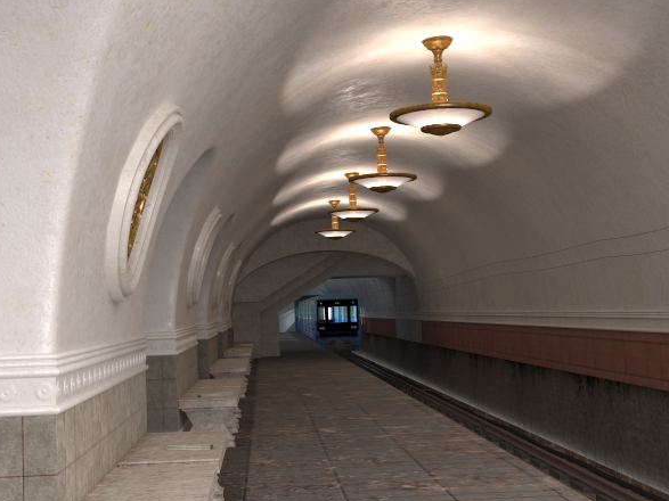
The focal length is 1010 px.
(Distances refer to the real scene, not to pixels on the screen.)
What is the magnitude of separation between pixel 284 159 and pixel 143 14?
33.7 ft

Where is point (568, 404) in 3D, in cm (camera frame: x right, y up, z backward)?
(370, -245, -1610)

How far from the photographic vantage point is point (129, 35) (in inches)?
172

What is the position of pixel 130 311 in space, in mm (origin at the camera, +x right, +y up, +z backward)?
(-1379, -412, -6802)

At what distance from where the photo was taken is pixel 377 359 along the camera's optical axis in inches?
1683

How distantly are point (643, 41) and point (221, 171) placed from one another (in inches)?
169

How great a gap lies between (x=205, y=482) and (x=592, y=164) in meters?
8.26

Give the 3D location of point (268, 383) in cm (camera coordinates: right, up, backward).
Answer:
(-128, -257, -1954)

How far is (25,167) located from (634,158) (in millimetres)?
8254

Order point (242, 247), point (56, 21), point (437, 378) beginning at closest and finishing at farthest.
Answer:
point (56, 21) < point (242, 247) < point (437, 378)

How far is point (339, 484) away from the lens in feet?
26.1

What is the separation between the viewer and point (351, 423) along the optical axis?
12.2 meters

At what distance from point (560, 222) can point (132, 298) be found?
30.0 feet

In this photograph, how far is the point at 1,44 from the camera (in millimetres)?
3989

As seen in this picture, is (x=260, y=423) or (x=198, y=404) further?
(x=260, y=423)

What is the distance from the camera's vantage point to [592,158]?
39.7 ft

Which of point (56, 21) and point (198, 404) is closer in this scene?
point (56, 21)

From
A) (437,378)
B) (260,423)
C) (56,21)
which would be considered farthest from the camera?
(437,378)

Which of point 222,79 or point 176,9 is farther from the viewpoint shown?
point 222,79

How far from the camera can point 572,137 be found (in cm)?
1201

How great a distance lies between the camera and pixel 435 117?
9.71 m

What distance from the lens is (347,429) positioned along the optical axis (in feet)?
37.9

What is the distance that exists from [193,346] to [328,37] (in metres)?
5.26
